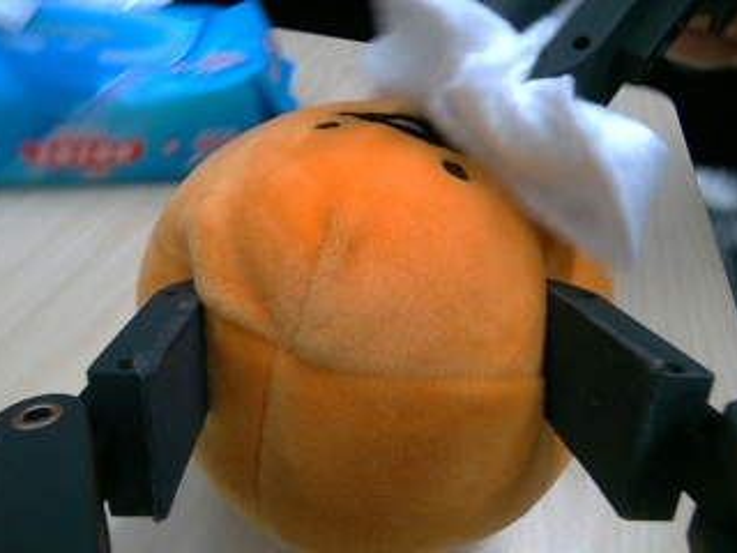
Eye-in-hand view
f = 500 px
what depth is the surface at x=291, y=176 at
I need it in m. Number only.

0.083

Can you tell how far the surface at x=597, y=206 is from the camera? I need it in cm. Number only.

9.3

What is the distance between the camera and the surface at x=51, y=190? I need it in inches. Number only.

10.3

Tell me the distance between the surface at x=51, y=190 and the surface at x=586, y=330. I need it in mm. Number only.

281

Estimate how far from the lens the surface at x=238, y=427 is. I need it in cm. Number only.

8.3

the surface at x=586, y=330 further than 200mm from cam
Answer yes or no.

no

